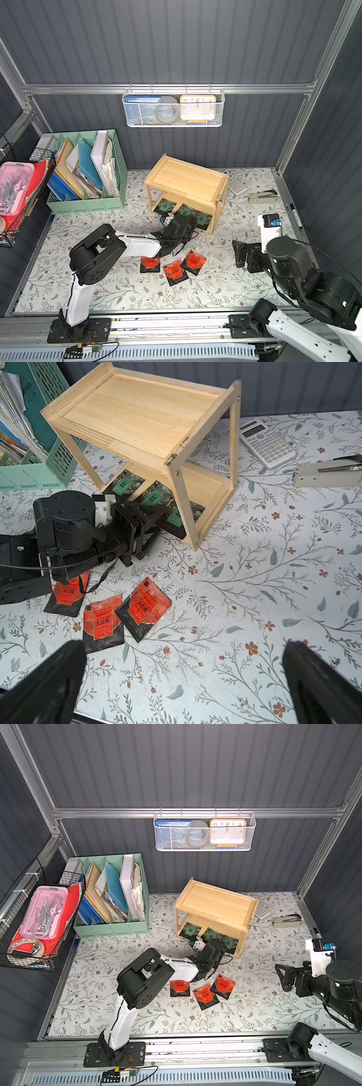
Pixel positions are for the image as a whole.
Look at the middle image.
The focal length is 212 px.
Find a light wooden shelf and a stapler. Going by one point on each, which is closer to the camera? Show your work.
Light wooden shelf: at (137, 414), depth ≈ 34.8 cm
Stapler: at (335, 475), depth ≈ 45.1 cm
Depths: 34.8 < 45.1
Answer: light wooden shelf
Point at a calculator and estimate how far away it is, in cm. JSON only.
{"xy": [267, 442], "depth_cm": 54.5}
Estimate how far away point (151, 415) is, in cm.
34.1
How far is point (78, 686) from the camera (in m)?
0.086
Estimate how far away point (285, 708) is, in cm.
30.3
